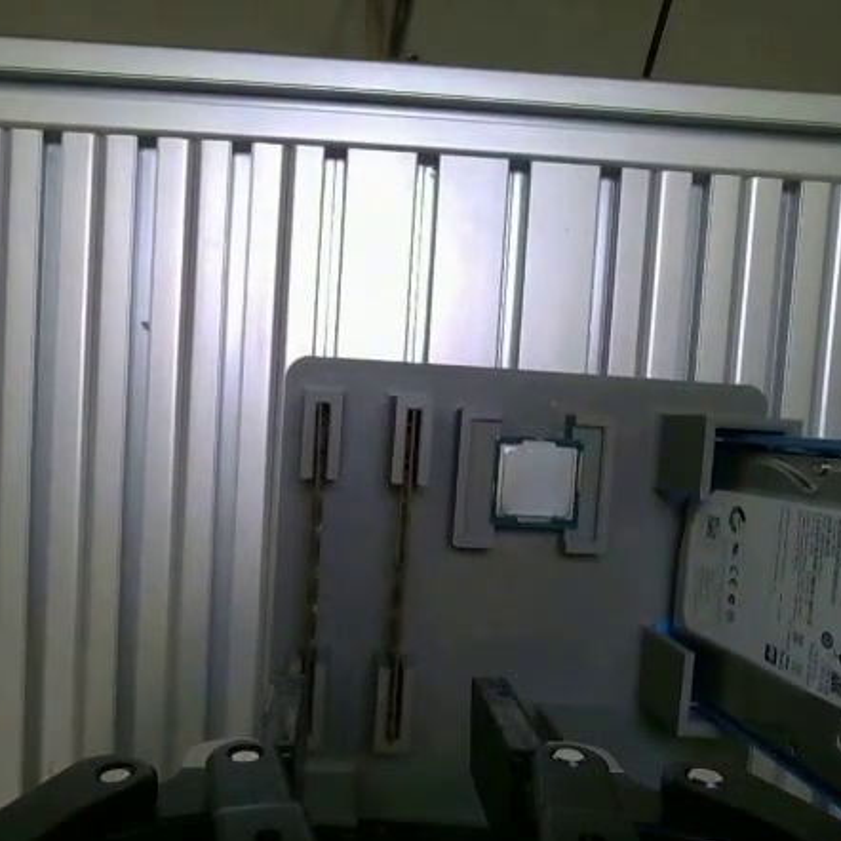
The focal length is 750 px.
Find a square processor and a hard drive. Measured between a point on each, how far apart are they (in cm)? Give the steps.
Square processor: pixel (539, 482), depth ≈ 30.7 cm
Hard drive: pixel (792, 592), depth ≈ 24.4 cm
Offset in the image plane ≈ 7.5 cm
Depth offset = 30.7 - 24.4 = 6.3 cm
Total distance = √(offset in the image plane² + depth offset²) = √(7.5² + 6.3²) = 9.8 cm
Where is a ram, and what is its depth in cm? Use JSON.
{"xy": [396, 573], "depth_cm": 31.7}
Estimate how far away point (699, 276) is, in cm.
32.2
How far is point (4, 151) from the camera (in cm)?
31.3
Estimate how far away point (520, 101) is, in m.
0.312
